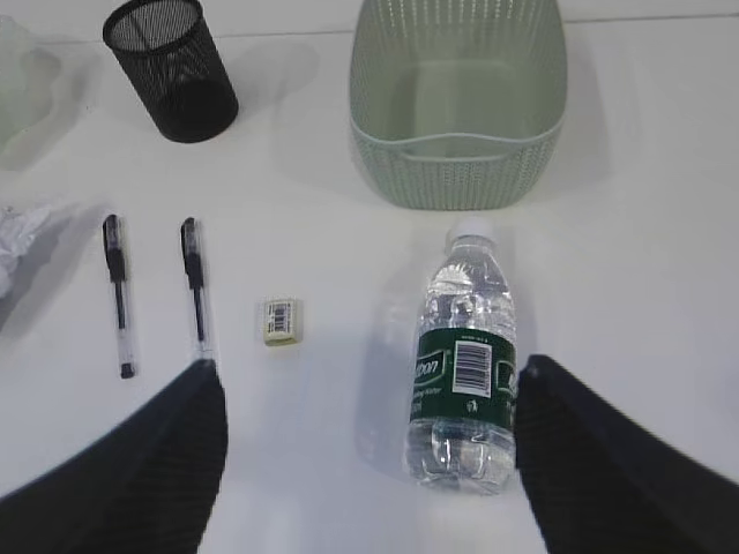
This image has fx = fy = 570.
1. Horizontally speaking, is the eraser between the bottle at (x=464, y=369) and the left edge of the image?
Yes
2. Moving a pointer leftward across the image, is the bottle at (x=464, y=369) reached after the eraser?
No
